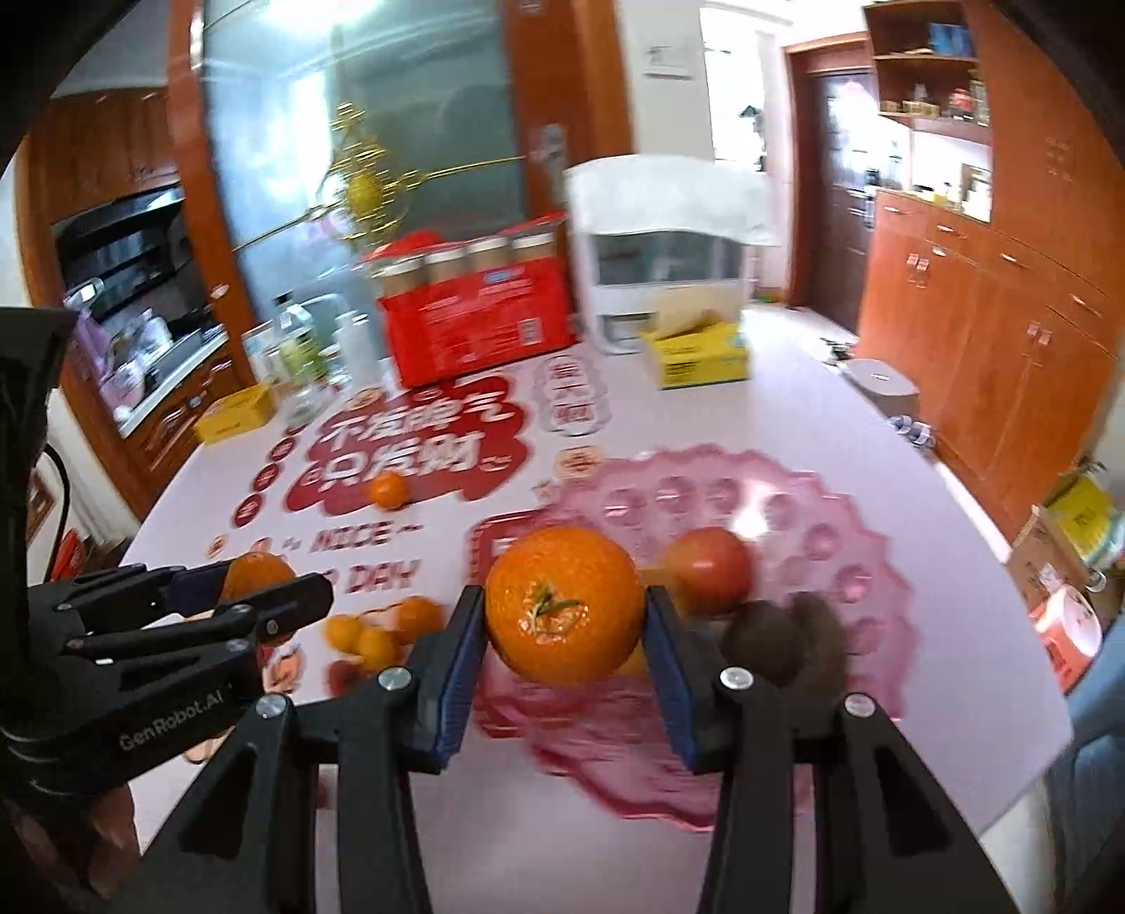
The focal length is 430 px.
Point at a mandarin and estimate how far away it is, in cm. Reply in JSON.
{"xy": [564, 595], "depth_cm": 10.2}
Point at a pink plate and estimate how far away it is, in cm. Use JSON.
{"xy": [599, 734], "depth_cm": 21.2}
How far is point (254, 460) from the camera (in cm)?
55.5
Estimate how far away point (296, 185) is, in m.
0.543
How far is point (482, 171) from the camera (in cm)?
60.0
